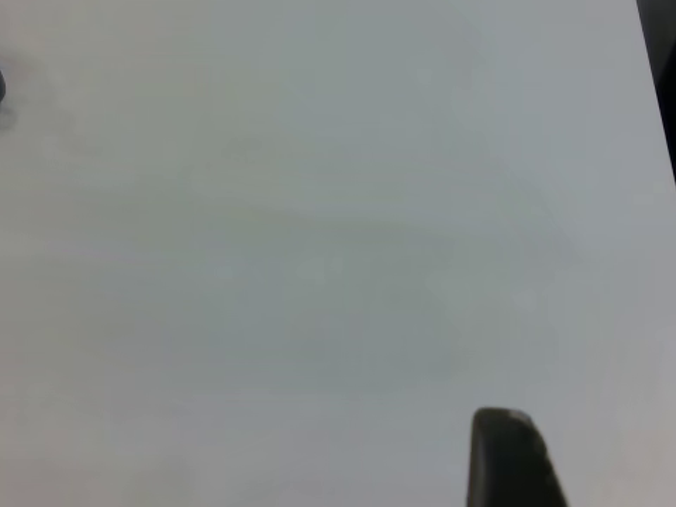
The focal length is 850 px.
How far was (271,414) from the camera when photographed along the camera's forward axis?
1.612ft

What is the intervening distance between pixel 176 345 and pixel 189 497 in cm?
8.9

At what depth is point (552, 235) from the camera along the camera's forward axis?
57.8 cm

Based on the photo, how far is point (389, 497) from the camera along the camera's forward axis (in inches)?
18.76

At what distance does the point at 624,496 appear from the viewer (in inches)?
19.47

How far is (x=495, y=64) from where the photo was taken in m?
0.650

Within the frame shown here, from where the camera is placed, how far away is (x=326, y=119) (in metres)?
0.604

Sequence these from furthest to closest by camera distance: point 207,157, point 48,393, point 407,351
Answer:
point 207,157 > point 407,351 > point 48,393

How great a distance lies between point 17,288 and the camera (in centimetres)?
51.0

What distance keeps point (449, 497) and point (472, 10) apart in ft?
1.255

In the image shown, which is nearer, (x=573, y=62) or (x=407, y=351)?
(x=407, y=351)

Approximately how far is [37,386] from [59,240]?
96 mm

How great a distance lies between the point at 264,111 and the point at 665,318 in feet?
0.980

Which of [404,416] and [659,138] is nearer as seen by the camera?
[404,416]

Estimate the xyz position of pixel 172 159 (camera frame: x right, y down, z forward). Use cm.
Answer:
(-11.1, -6.3, 57.0)

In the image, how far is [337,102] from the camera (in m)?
0.613

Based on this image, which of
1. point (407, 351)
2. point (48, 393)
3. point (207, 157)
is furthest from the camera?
point (207, 157)

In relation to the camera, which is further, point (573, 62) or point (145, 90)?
point (573, 62)

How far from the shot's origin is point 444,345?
0.527 meters

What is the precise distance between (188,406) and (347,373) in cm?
9.5

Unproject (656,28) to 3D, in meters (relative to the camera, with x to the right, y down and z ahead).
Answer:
(0.333, -0.236, 0.912)

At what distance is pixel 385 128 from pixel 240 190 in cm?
11.7

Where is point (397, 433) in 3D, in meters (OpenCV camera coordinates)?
(0.034, 0.103, 0.496)
